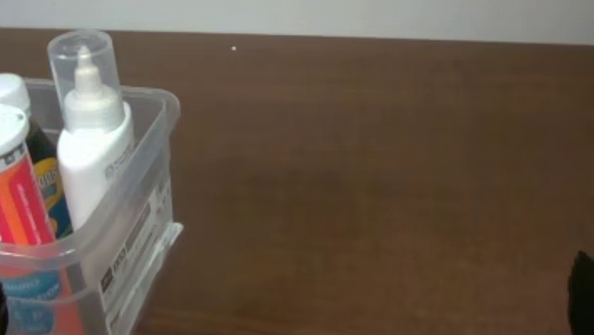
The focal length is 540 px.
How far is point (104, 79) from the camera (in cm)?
27.1
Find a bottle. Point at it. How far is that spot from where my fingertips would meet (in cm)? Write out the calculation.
Where the fingertips would meet: at (263, 293), depth ≈ 9.5 cm
Bottle: at (96, 139), depth ≈ 27.2 cm
Ahead = object depth − fingertip depth = 27.2 − 9.5 = 17.7 cm
Right of the fingertips ≈ -8.4 cm
Down from the fingertips ≈ -1.2 cm
Straight-line distance = √(ahead² + right² + down²) = √(17.7² + (-8.4)² + (-1.2)²) = 19.6 cm
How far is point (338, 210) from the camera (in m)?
0.37
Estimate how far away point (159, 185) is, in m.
0.31
